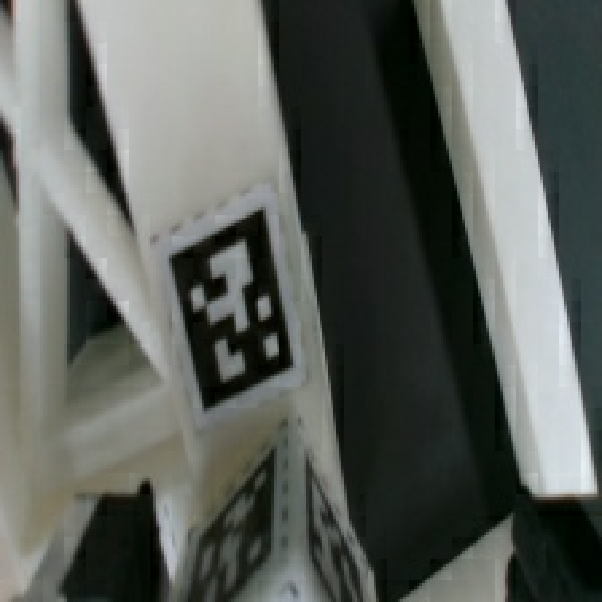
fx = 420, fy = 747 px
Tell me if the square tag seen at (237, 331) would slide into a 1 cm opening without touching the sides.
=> no
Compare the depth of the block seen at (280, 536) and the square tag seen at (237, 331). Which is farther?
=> the square tag
